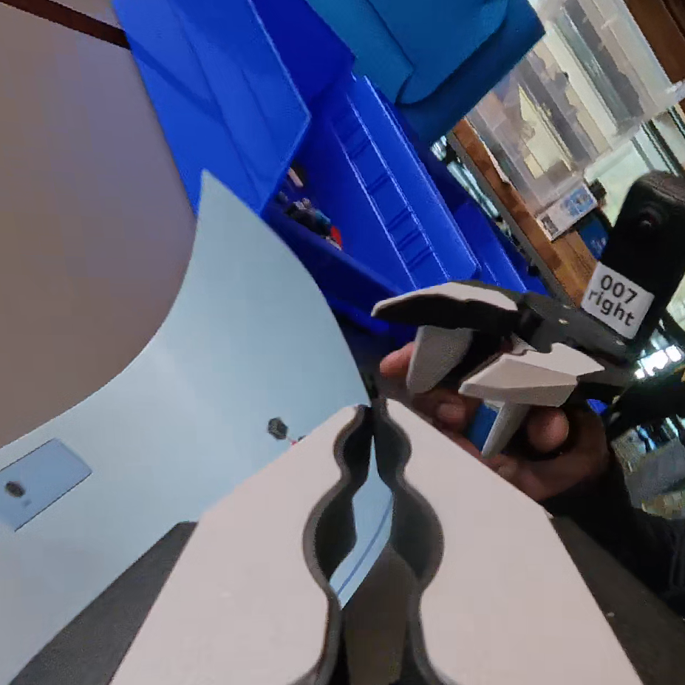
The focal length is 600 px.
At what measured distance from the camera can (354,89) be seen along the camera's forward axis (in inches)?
24.88

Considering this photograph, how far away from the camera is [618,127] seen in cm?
176.3

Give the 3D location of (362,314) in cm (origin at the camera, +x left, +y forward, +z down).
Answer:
(-1.8, 48.0, -1.6)

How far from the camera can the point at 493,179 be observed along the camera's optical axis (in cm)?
177.1

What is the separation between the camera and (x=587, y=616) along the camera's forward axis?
70mm

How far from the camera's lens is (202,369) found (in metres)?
0.28

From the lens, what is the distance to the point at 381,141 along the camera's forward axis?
1.957 ft

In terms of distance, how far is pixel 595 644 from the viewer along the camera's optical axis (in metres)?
0.07

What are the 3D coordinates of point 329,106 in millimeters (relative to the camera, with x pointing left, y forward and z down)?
(8, 645, -217)

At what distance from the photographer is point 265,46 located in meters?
0.38

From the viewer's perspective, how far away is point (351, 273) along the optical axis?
42.5 cm

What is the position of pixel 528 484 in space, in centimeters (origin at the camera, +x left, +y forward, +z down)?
(-11.5, 34.6, 8.8)
